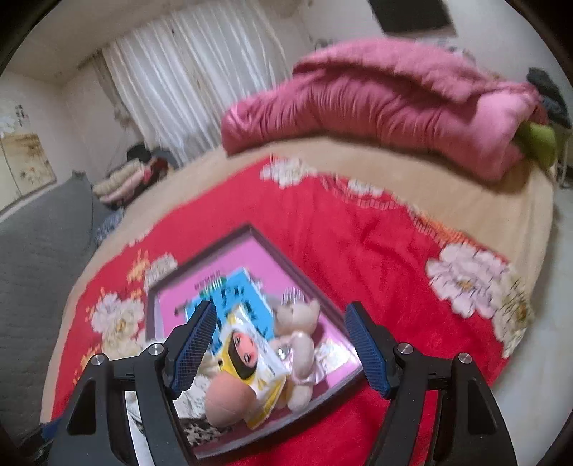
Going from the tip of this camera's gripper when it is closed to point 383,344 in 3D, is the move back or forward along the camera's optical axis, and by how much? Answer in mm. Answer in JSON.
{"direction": "back", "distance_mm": 52}

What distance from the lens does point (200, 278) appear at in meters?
0.356

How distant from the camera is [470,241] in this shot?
20.4cm

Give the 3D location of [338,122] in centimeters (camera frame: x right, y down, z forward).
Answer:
(17.9, -39.3, 61.6)

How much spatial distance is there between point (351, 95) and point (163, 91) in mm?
2615

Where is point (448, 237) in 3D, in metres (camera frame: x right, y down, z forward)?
(0.213, -0.011, 0.226)

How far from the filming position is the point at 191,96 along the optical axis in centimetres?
211.0

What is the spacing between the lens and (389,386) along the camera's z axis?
57 millimetres

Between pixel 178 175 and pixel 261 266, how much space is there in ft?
4.400

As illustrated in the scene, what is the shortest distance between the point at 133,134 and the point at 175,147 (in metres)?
0.637

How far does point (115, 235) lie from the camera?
0.967 meters

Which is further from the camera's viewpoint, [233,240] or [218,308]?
[233,240]

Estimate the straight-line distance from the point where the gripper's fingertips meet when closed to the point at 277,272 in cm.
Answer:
17.6

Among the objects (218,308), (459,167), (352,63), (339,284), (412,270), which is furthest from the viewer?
(352,63)

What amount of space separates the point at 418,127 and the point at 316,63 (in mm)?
448

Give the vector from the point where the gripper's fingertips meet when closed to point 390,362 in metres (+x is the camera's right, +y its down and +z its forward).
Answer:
(0.039, 0.007, -0.063)

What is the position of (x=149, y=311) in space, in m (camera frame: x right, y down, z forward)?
(-0.217, 0.107, 0.300)

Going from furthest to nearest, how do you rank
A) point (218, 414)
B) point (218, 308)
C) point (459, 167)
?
1. point (459, 167)
2. point (218, 308)
3. point (218, 414)

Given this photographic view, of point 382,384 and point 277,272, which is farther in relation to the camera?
point 277,272

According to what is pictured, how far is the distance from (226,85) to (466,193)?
9.683ft

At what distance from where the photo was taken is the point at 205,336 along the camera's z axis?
9.7cm

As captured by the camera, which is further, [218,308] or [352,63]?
[352,63]

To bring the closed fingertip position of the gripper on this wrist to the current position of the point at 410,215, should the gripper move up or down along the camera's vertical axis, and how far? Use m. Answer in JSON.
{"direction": "up", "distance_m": 0.081}

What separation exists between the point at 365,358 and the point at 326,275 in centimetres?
17.6

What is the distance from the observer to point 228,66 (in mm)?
2095

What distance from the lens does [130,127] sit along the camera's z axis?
1.983 metres

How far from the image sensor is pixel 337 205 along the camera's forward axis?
0.360 m
